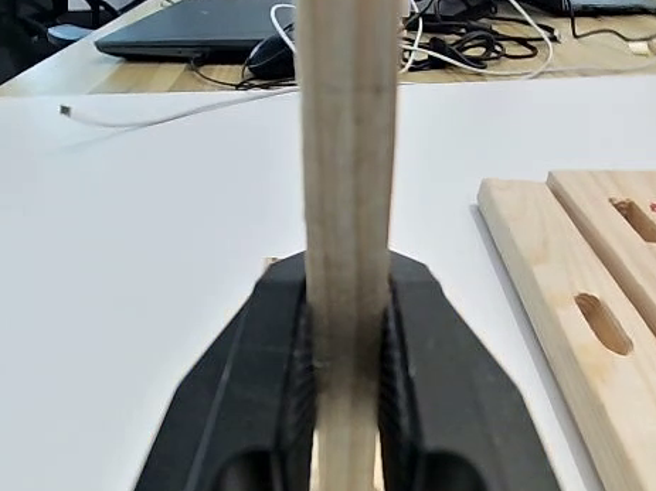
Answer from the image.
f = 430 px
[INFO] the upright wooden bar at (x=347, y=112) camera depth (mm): 60
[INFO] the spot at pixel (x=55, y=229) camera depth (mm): 243
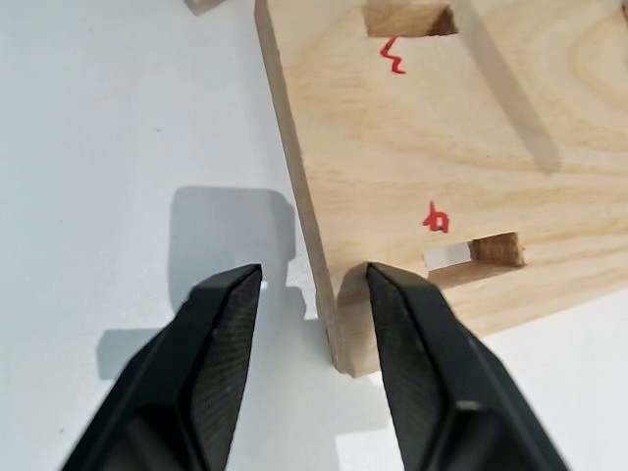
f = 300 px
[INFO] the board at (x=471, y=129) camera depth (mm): 115
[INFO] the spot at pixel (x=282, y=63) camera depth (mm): 103
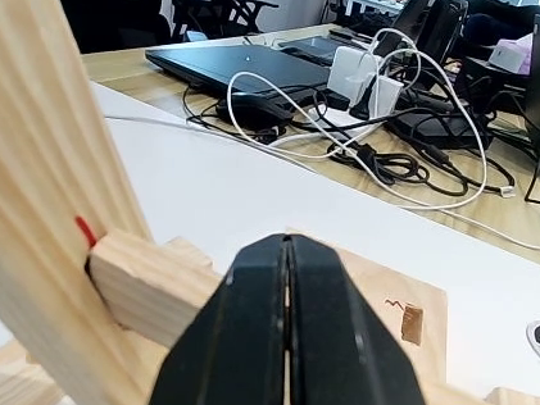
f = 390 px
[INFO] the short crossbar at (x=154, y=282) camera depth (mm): 108
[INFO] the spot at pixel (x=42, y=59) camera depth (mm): 101
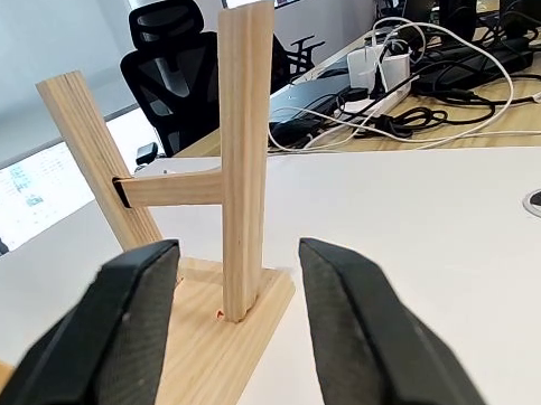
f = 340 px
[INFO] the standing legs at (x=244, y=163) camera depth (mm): 197
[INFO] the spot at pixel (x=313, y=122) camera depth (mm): 675
